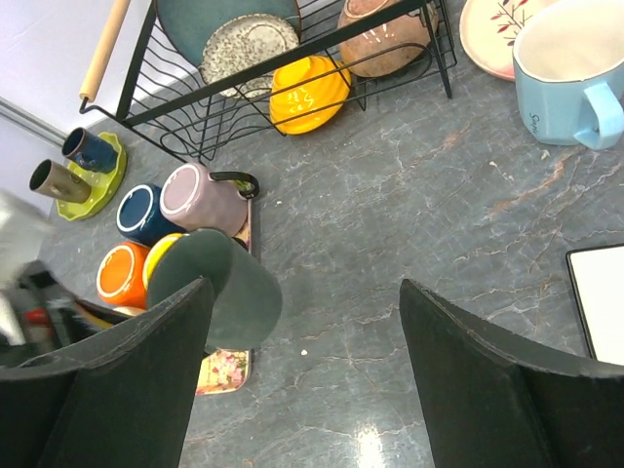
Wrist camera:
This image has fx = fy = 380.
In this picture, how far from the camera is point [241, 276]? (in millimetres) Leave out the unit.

297

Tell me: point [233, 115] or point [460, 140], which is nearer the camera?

point [460, 140]

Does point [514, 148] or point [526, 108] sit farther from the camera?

point [514, 148]

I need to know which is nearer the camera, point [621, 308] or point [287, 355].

point [621, 308]

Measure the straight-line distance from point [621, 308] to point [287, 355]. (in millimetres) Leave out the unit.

313

